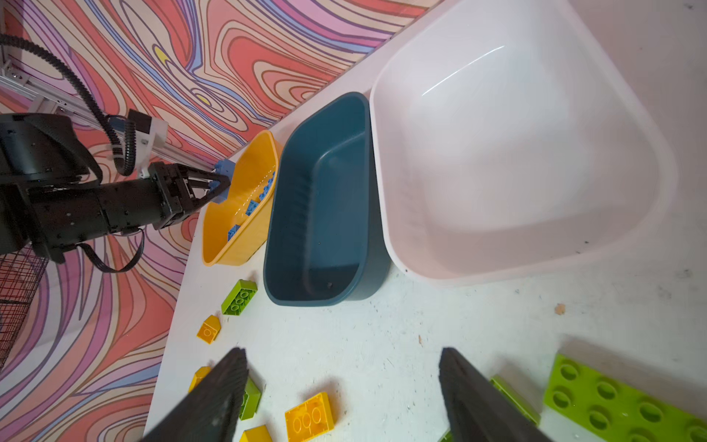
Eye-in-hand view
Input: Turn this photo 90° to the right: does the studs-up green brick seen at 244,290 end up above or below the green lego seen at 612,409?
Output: Above
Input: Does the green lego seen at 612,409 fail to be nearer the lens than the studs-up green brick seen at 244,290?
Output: No
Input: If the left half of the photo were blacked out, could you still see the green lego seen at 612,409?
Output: Yes
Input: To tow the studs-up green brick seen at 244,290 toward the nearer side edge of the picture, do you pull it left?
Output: Yes
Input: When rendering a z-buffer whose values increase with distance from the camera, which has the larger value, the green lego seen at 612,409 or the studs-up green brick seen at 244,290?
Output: The studs-up green brick
